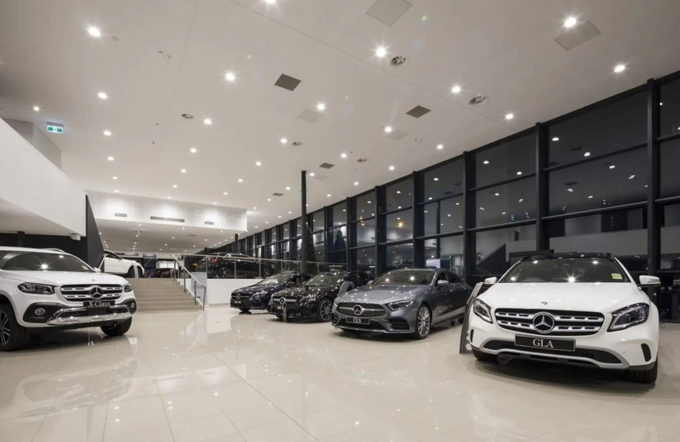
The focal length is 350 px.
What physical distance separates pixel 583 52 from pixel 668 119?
263 cm

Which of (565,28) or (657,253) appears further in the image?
(657,253)

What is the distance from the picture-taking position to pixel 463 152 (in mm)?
10711

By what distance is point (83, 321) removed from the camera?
4.76m

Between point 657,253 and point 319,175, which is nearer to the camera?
point 657,253

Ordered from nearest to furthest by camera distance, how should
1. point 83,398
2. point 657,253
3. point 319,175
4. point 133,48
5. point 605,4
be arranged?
point 83,398, point 605,4, point 133,48, point 657,253, point 319,175

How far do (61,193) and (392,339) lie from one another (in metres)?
8.80

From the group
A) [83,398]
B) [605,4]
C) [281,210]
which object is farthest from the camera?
[281,210]

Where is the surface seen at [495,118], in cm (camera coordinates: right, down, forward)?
(375, -248, 839)

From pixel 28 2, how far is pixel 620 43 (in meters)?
8.76

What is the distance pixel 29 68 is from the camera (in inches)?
243

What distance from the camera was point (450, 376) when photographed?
3449mm

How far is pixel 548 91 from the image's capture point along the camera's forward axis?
23.4 feet

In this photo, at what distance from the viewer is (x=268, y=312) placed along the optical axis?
8.16 m

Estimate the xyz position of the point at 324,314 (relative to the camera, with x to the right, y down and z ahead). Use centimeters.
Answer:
(-34, 206, 763)

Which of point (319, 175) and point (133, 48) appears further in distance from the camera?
point (319, 175)

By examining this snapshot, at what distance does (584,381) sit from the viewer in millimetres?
3227

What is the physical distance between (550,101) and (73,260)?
970 centimetres

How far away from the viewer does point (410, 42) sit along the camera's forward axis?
5.58m

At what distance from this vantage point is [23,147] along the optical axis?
21.6ft

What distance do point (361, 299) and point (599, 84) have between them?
21.1ft

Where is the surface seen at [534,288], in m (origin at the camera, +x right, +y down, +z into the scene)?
(1.98, 0.69, 3.53)

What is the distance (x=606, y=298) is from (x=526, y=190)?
6901 millimetres
